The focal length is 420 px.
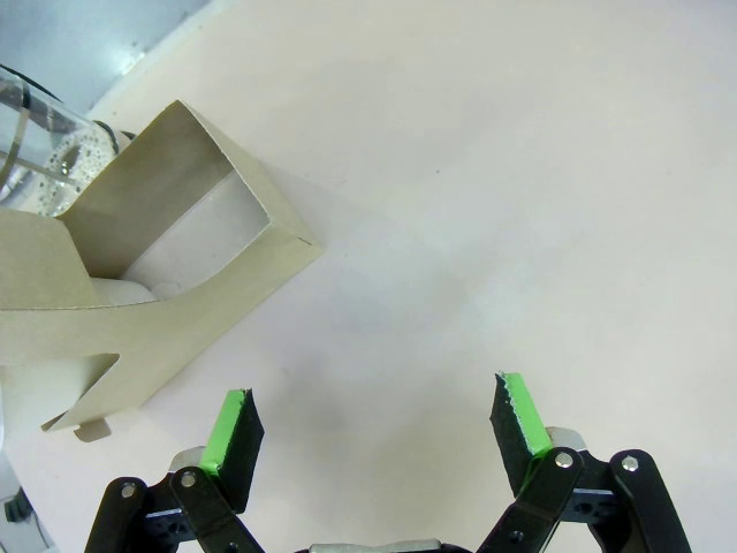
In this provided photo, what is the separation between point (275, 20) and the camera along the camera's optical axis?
267 mm

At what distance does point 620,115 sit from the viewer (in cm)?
22.6

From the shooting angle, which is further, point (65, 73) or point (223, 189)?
point (65, 73)

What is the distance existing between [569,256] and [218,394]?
0.767 ft

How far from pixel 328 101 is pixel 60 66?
0.311m

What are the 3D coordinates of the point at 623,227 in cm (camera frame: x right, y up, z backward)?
(15.7, 3.4, -22.2)

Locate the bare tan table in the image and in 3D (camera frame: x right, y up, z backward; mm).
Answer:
(517, 173), at (90, 66, -234)

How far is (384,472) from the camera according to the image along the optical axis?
0.764 ft

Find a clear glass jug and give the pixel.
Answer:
(47, 149)

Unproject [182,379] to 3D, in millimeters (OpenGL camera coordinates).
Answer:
(-124, -65, -256)

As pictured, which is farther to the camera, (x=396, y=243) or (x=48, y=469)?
(x=48, y=469)

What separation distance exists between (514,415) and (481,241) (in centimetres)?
14.1

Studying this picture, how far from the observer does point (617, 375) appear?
216 mm

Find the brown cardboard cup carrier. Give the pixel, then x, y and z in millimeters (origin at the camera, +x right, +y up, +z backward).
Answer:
(173, 278), at (-131, 3, -261)

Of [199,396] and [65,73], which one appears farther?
[65,73]

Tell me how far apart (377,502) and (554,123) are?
0.854 ft

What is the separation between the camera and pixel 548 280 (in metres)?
0.227

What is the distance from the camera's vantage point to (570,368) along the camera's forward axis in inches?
8.72

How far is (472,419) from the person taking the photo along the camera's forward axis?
0.228 meters

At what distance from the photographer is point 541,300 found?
22.7cm
